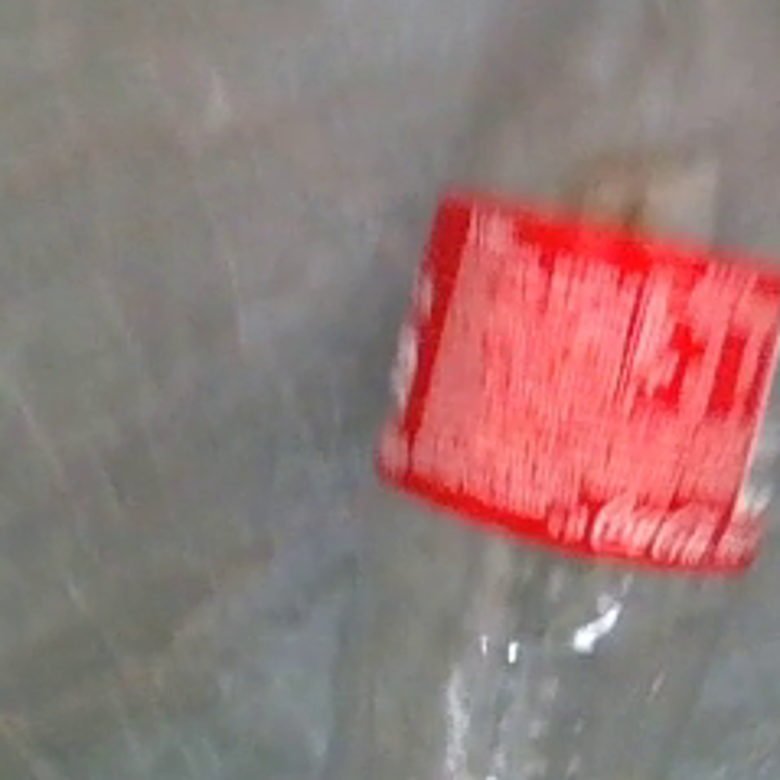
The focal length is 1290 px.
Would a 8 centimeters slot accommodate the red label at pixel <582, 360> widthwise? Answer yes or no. Yes
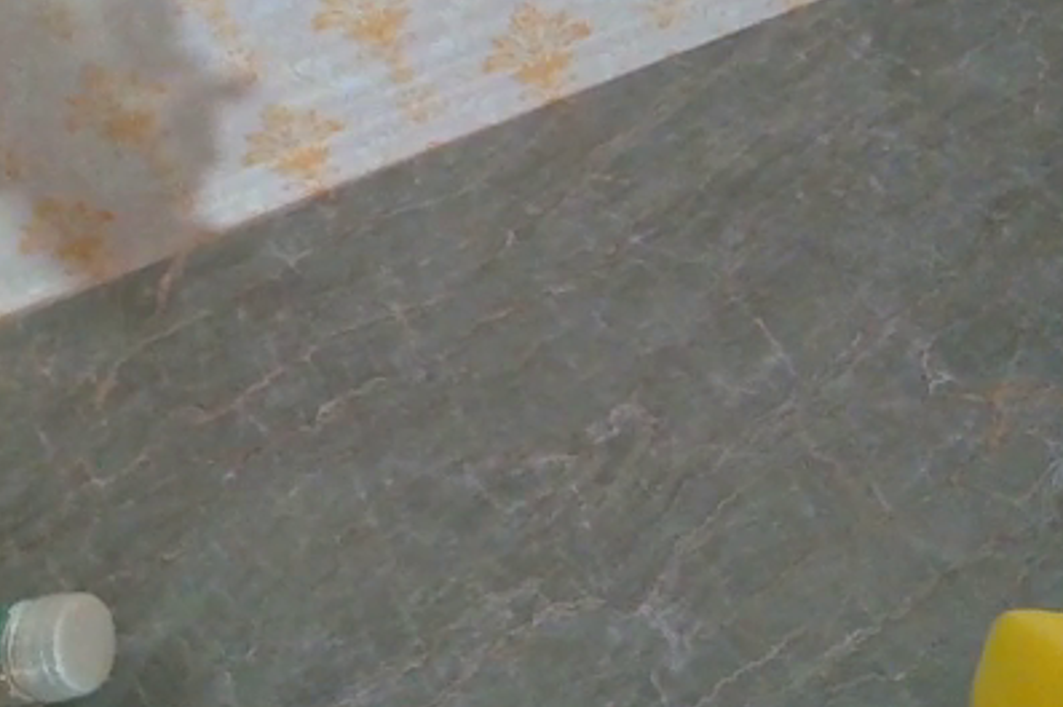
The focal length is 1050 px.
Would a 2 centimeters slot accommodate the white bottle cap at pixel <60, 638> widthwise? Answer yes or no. No
